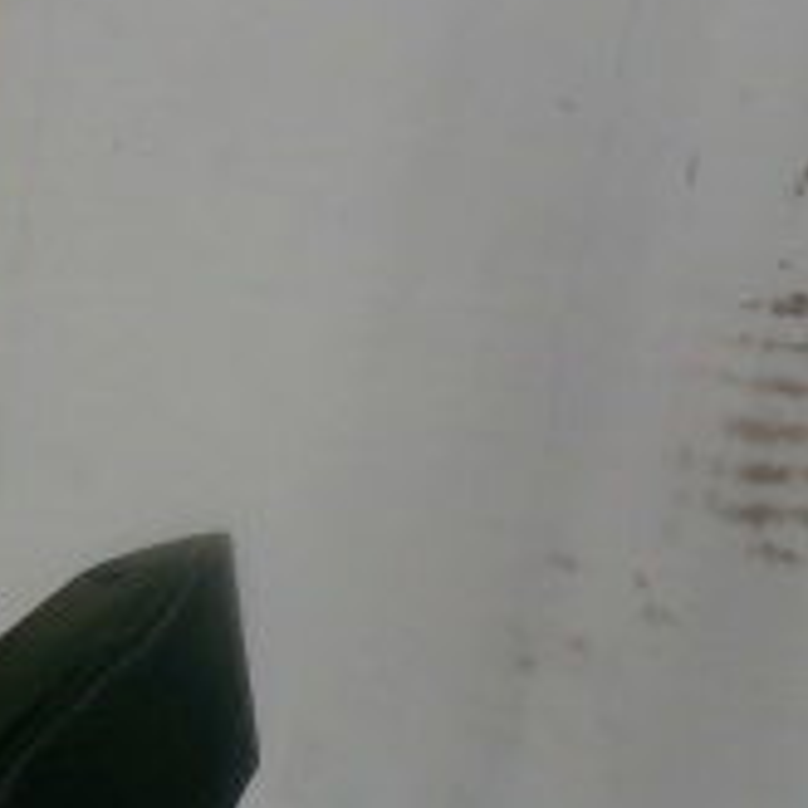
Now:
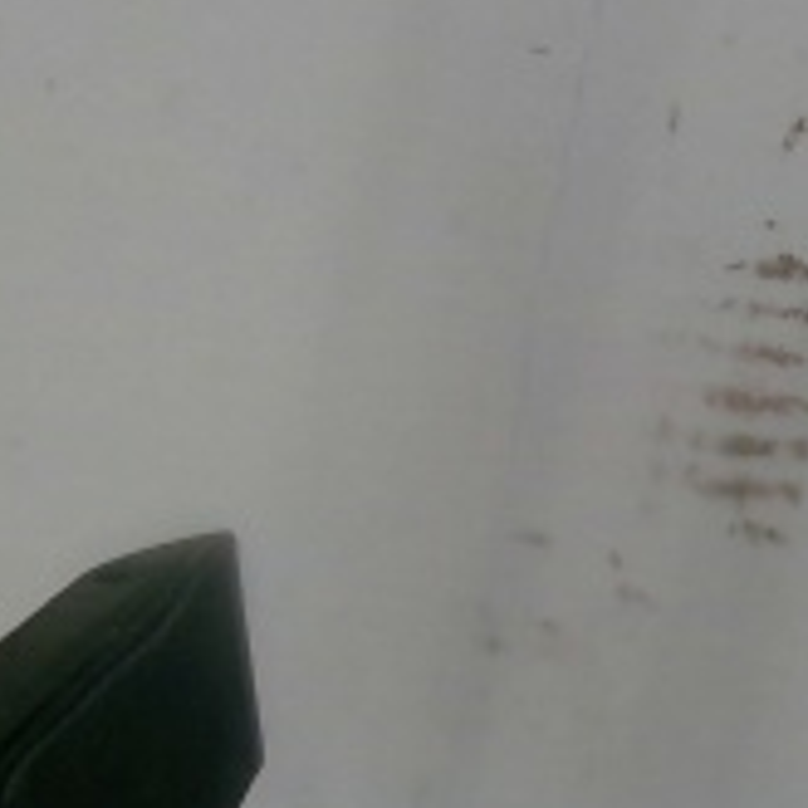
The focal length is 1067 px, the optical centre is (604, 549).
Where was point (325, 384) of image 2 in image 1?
[368, 418]
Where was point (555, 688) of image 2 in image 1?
[584, 703]
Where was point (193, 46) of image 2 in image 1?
[246, 107]
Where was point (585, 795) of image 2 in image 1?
[613, 805]
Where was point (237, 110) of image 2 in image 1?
[286, 165]
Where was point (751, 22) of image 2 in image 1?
[763, 77]
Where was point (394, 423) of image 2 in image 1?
[432, 454]
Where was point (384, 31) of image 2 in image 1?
[422, 91]
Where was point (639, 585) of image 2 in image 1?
[663, 604]
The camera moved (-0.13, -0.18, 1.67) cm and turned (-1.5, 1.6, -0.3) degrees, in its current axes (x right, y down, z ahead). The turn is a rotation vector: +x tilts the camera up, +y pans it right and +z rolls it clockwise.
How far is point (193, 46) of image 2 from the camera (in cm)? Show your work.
Same point in image 1: (246, 107)
Lens distortion: small
With the camera's turn undone = (246, 107) rotated by (1.5, -1.6, 0.3) degrees = (211, 67)
Disparity in y = 67 − 46 = 21 px
Pixels from centre = 67 − 549 = -482 px
Depth = (focal length × move down − pixels from centre × move ahead) / disparity = (1067 × (-0.18) − (-482) × 1.67) / 21 = (-192.06 − (-804.94)) / 21 = 612.88 / 21 = 29.2 cm
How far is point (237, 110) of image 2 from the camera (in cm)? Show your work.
Same point in image 1: (286, 165)
Lens distortion: small
With the camera's turn undone = (286, 165) rotated by (1.5, -1.6, 0.3) degrees = (252, 128)
Disparity in y = 128 − 110 = 18 px
Pixels from centre = 128 − 549 = -421 px
Depth = (focal length × move down − pixels from centre × move ahead) / disparity = (1067 × (-0.18) − (-421) × 1.67) / 18 = (-192.06 − (-703.07)) / 18 = 511.01 / 18 = 28.4 cm
